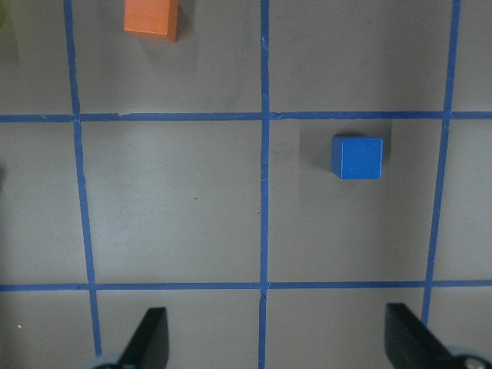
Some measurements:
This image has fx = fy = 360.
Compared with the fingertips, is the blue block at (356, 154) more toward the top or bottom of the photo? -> top
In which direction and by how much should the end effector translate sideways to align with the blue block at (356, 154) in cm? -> right by 11.5
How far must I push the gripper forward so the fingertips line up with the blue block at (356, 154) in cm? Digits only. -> 27.4
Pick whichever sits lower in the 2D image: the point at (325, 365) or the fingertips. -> the point at (325, 365)
